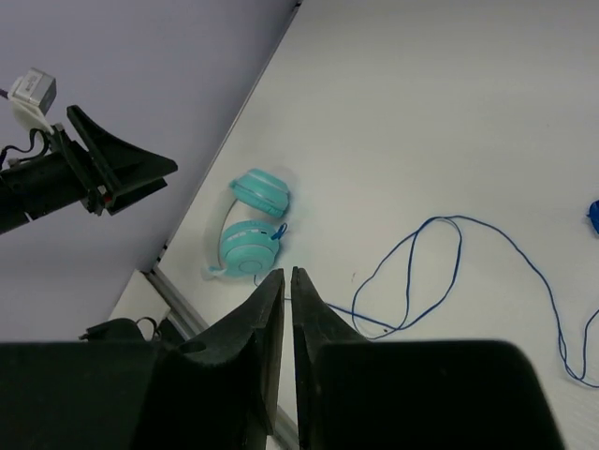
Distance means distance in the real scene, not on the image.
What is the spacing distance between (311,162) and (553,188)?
32.5 centimetres

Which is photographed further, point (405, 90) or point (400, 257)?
point (405, 90)

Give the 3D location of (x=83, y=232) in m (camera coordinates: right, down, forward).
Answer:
(-0.424, 0.008, 0.715)

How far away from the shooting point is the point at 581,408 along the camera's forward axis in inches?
11.22

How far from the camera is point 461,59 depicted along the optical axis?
46.7 centimetres

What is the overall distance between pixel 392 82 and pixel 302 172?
7.30 inches

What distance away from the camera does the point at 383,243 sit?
1.464ft

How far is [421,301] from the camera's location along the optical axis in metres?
0.39

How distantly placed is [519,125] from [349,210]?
0.22m

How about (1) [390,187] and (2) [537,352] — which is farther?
(1) [390,187]

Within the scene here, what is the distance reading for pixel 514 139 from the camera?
0.39m

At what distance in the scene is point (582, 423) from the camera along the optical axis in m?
0.28

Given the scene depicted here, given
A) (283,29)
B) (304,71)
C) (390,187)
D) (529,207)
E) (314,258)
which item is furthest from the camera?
(283,29)

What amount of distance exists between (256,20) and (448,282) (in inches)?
26.53

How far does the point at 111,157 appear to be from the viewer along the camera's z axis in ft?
1.30

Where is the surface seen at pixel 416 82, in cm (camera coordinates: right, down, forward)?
(15.7, -19.6, 50.0)

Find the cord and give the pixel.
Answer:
[439, 274]

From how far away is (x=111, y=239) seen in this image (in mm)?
752
